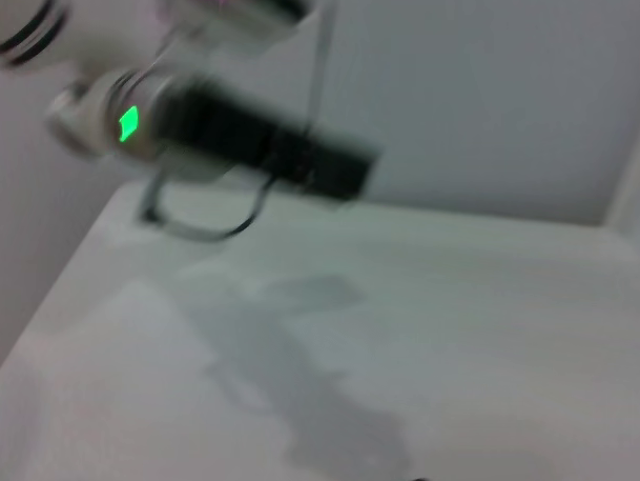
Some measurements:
**Which one's further back, pixel (239, 398) or pixel (501, 79)?**
Pixel (501, 79)

**What is the depth value of pixel (500, 123)? A rough figure will do.**
33 in

**If you measured from the camera, would pixel (238, 275) or pixel (415, 155) be closer?**
Pixel (238, 275)

